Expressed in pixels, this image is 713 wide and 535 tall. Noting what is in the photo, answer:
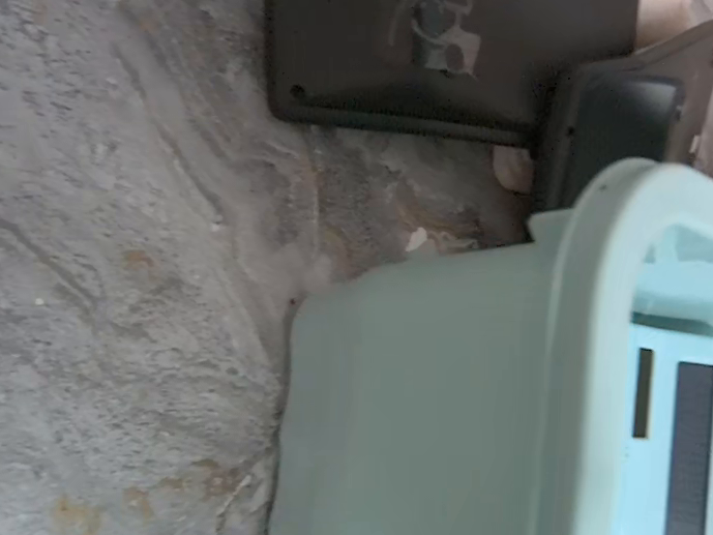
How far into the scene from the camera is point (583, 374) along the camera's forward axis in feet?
0.39

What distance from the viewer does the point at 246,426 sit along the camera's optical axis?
0.24m

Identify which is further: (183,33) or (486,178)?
(486,178)

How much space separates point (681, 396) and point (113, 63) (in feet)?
0.74

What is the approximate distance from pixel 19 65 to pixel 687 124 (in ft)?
0.83

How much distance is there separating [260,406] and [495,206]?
137 millimetres

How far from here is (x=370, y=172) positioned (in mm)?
270

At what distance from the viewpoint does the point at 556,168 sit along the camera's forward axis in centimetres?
27.2

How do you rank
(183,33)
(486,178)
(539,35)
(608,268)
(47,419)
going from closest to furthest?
(608,268) < (47,419) < (183,33) < (539,35) < (486,178)

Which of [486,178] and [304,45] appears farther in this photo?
[486,178]

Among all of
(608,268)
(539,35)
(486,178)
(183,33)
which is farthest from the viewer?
(486,178)

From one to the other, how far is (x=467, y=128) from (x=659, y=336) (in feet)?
0.34

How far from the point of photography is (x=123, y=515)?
0.703 feet

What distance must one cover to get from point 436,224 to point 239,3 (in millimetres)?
109

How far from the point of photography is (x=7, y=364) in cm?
19.8

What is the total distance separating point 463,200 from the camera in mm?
298

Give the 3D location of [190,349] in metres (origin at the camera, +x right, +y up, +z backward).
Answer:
(-0.051, -0.025, -0.227)

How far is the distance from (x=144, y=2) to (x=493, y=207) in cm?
16.1

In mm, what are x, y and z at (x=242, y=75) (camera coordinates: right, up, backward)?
(-36, 59, -240)

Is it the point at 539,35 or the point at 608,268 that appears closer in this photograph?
the point at 608,268

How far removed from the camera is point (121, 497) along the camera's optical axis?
8.42 inches

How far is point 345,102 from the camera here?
0.791 feet

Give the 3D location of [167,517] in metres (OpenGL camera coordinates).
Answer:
(-0.057, -0.073, -0.221)
